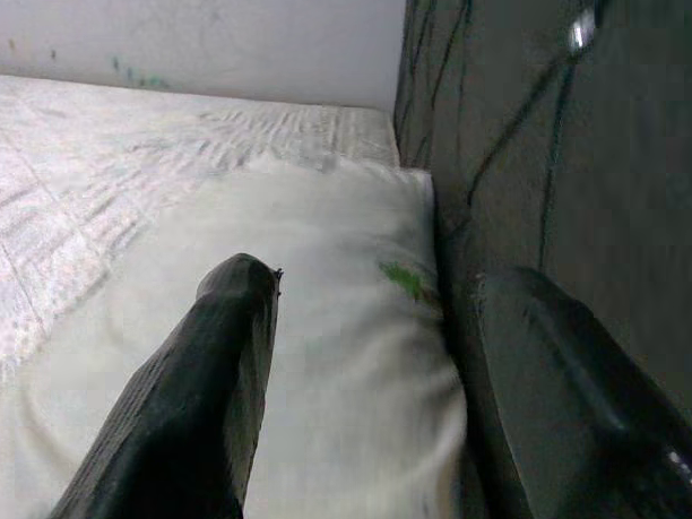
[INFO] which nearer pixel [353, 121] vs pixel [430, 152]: Pixel [430, 152]
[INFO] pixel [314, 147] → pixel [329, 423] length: 85.7cm
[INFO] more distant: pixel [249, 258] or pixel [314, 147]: Pixel [314, 147]
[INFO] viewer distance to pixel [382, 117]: 123.7cm
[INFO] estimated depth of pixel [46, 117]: 107.5cm
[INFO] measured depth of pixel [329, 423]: 24.2cm
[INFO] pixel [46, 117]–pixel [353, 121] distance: 72.7cm
